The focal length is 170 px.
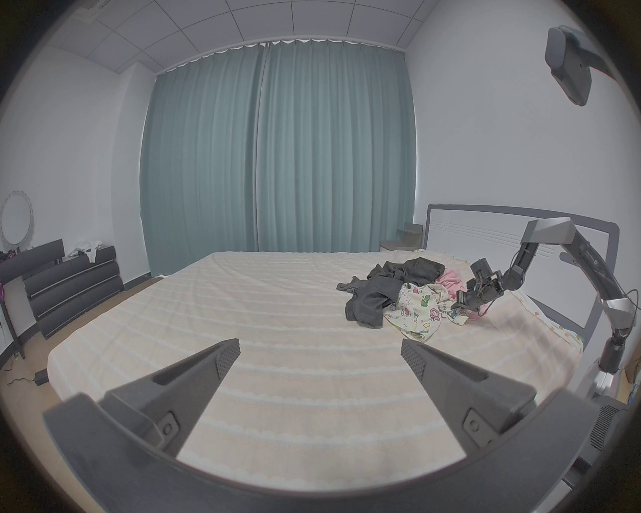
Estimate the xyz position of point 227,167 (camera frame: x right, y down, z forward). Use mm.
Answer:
(-948, -910, 1519)

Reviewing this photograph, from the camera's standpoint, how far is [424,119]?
1295 millimetres

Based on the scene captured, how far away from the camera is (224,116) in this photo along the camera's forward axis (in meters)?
1.36

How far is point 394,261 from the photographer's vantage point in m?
1.14

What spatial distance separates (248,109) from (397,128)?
5.188 feet

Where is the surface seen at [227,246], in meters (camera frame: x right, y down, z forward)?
(-0.998, -0.103, 1.733)

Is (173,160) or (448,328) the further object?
(173,160)

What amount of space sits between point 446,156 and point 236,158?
1.95 meters

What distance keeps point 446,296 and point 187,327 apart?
906mm

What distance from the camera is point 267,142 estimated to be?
1.48 metres

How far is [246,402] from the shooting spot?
0.26m

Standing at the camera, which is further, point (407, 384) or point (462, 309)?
point (462, 309)

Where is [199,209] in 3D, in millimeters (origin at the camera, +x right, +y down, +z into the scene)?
(-1324, -507, 1625)

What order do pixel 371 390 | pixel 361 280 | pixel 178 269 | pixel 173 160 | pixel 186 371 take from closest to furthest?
1. pixel 186 371
2. pixel 371 390
3. pixel 361 280
4. pixel 173 160
5. pixel 178 269

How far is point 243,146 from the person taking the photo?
1.47 meters

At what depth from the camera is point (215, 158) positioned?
1.49m

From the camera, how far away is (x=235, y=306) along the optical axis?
1.983 feet

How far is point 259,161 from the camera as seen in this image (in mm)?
1525

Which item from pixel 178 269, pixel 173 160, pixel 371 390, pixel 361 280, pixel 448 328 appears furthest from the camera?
pixel 178 269

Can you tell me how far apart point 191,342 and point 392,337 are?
56.9 cm

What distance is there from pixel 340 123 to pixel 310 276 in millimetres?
1558

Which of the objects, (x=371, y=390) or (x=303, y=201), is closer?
(x=371, y=390)

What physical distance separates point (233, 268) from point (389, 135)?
6.367 feet
